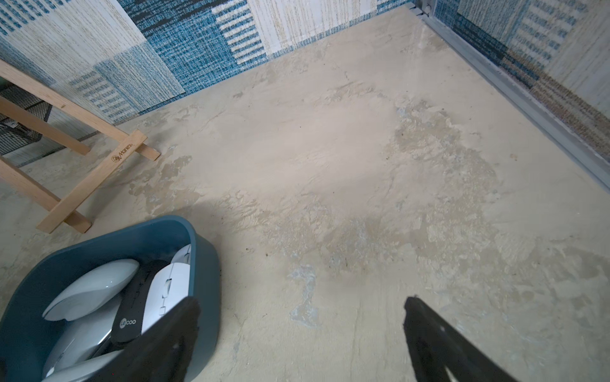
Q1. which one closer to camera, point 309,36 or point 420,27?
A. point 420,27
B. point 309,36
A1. A.

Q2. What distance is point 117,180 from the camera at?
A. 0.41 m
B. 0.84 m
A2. A.

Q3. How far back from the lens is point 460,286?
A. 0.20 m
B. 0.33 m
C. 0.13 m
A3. A.

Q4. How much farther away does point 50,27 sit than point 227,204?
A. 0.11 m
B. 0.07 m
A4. B.

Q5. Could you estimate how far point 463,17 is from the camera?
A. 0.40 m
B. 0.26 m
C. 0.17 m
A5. A.

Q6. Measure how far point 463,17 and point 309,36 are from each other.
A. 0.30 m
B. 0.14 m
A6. A.

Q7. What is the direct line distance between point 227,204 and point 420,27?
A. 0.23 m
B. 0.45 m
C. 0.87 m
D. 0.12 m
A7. B.

